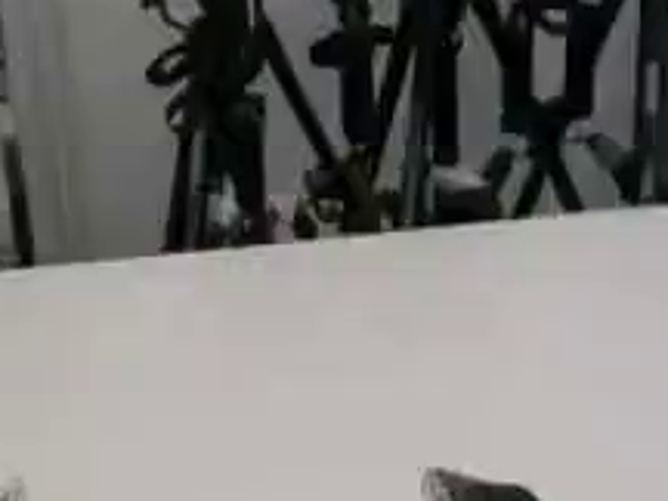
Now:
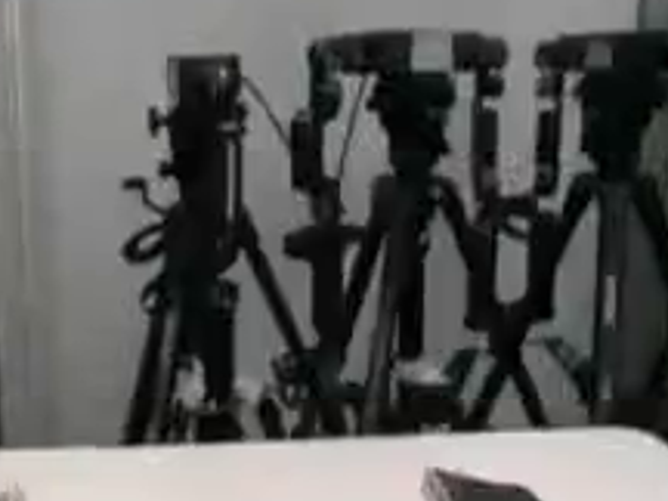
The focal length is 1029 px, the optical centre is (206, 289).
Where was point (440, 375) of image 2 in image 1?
[478, 179]
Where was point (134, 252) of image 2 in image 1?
[157, 73]
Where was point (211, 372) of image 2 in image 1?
[243, 191]
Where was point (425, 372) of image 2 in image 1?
[462, 177]
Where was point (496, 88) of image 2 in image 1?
out of view
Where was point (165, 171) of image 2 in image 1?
out of view
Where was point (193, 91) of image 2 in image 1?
out of view
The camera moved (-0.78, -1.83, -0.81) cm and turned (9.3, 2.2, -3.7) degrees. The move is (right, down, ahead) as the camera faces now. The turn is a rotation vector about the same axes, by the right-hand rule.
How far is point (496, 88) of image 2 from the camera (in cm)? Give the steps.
In image 1: out of view, so can't triangulate
Estimated depth ≈ 135.6 cm
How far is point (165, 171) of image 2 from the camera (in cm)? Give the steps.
In image 1: out of view, so can't triangulate
Estimated depth ≈ 125.7 cm
